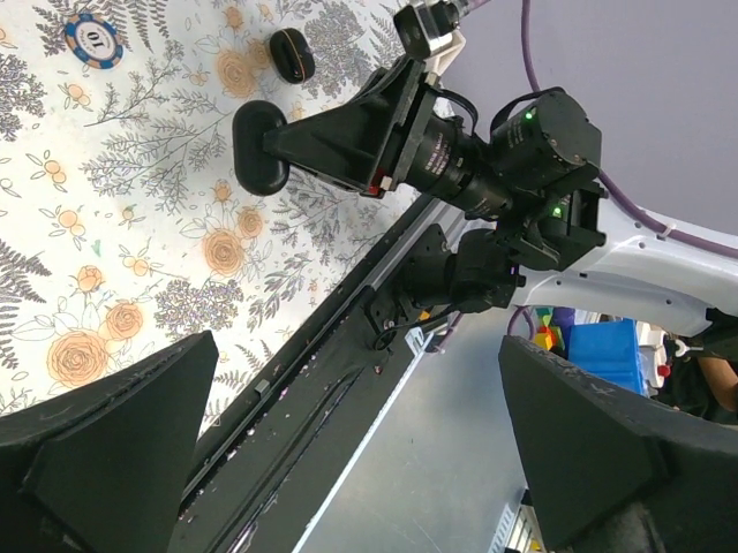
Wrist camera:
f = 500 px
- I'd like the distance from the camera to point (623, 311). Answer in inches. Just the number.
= 20.1
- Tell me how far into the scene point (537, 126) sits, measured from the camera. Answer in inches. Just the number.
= 13.1
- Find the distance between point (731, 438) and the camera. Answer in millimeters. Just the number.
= 75
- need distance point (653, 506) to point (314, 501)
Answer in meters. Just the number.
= 0.467
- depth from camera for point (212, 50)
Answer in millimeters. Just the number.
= 451
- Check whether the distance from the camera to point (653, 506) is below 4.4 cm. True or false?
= false
